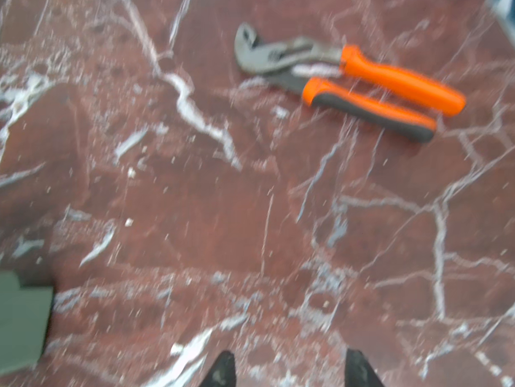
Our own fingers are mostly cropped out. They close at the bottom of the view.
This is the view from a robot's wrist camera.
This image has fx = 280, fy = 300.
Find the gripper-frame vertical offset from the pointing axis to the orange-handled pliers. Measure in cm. up 8.1cm
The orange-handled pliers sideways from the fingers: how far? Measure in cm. left 2.0cm
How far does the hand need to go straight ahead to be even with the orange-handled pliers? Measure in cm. 21.1cm
